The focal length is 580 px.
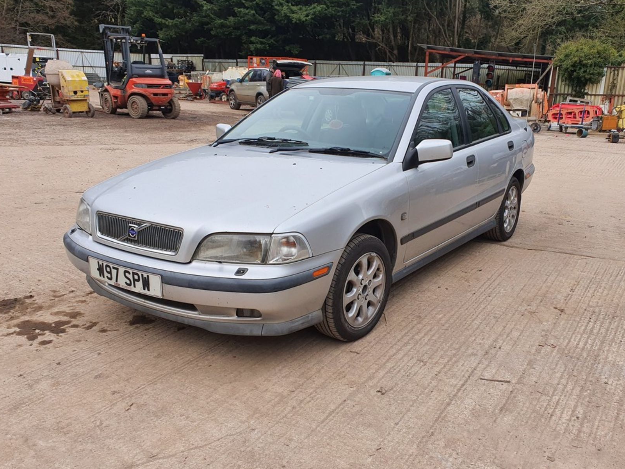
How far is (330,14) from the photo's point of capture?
39.5 metres

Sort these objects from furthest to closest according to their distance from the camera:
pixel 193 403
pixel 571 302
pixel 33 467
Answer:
1. pixel 571 302
2. pixel 193 403
3. pixel 33 467

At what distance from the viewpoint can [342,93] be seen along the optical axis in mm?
4563

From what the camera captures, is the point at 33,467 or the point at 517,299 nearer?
the point at 33,467

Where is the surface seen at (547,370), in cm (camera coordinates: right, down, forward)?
(135, 78, 331)

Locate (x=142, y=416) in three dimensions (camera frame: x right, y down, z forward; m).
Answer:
(-0.82, 0.88, 2.85)

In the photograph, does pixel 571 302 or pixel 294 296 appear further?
pixel 571 302

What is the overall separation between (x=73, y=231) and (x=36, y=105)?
18.8m

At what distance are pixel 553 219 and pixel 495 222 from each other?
5.83 ft

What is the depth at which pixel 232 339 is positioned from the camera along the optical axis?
3.66 metres

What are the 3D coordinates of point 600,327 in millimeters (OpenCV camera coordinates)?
(1953, 626, 3888)

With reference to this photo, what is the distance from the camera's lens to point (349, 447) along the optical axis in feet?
8.61

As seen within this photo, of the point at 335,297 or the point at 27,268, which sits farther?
the point at 27,268

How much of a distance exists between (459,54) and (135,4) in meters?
31.8

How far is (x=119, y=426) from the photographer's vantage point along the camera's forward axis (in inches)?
109

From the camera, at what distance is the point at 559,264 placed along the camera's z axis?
5.17 m

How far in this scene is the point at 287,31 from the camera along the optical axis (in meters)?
43.2

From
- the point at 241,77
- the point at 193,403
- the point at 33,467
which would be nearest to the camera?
the point at 33,467

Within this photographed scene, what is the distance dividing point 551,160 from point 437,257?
27.5 ft

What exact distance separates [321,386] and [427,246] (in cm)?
158

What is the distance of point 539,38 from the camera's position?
1249 inches

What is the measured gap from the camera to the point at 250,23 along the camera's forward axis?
138 ft

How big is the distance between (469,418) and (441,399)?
0.65 ft
